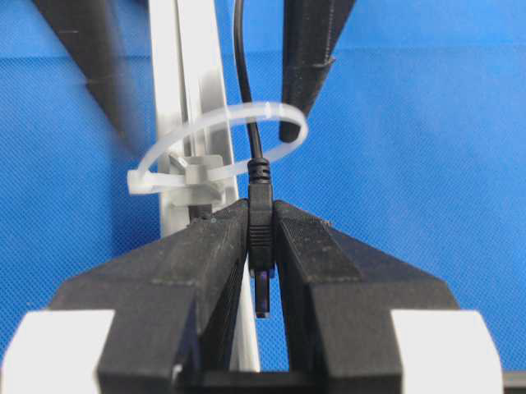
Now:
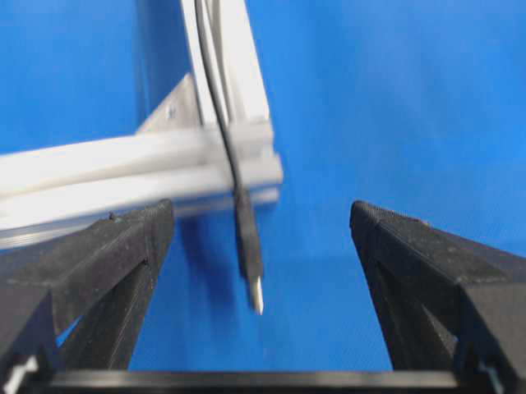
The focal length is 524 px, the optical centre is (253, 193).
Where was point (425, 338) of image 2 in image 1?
on the gripper
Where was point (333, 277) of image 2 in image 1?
out of view
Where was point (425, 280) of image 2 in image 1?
on the gripper
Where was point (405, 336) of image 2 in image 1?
on the gripper
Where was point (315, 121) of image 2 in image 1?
out of view
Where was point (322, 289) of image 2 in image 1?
out of view
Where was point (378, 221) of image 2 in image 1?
on the gripper
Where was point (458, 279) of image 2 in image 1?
on the gripper
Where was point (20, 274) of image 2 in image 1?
on the gripper
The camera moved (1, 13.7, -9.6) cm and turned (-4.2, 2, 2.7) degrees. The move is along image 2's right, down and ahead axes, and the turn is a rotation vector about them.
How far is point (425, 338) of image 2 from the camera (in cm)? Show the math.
Same point in image 1: it moves with the camera, so can't triangulate
Estimated depth ≈ 11.5 cm
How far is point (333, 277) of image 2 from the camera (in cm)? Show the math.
Same point in image 1: out of view, so can't triangulate
Estimated depth ≈ 23.3 cm
